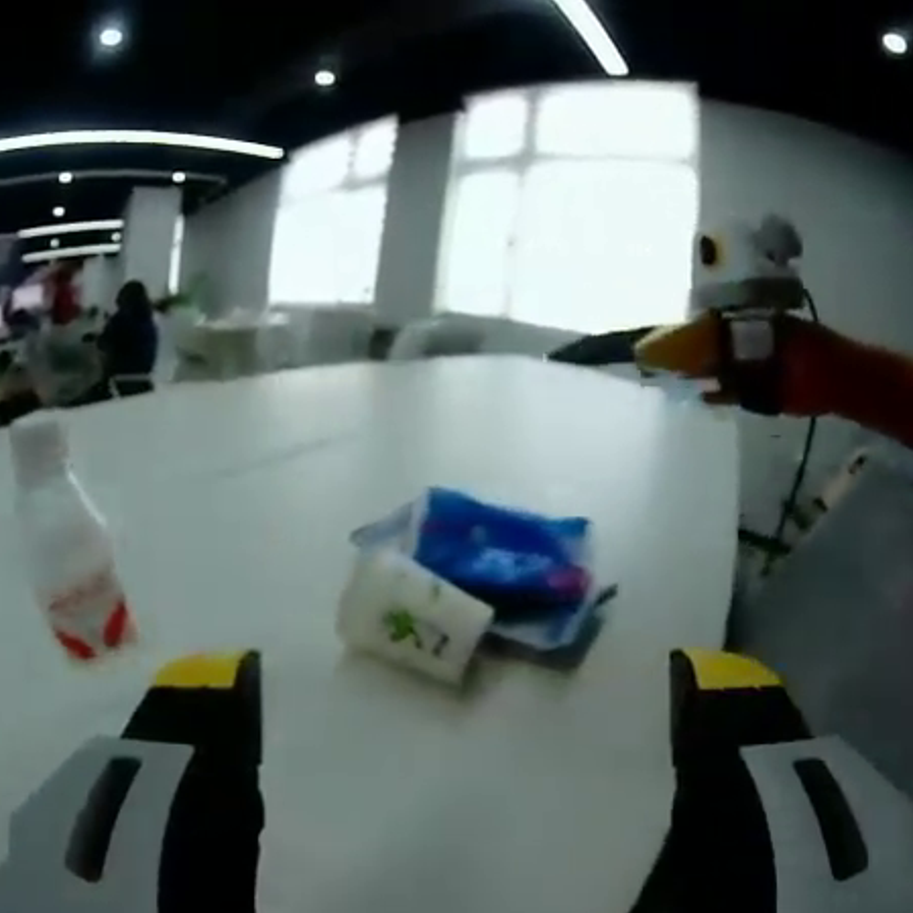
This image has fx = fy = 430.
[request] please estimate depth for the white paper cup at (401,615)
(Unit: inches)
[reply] 9.3 in from the camera.
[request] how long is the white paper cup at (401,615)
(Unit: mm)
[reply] It's about 83 mm long.
